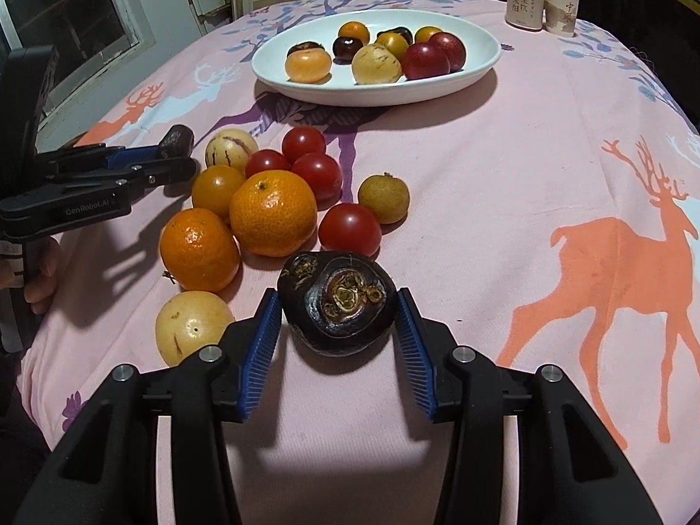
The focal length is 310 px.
depth from camera for the red fruit at (446, 41)
A: 15 centimetres B: 35 centimetres C: 23 centimetres D: 10 centimetres
-> C
Does the small orange at (274, 210) measure less than 2.9 centimetres from side to side?
A: No B: Yes
-> A
Distance of the small orange at (274, 210) from the lens?
A: 14 centimetres B: 20 centimetres
-> A
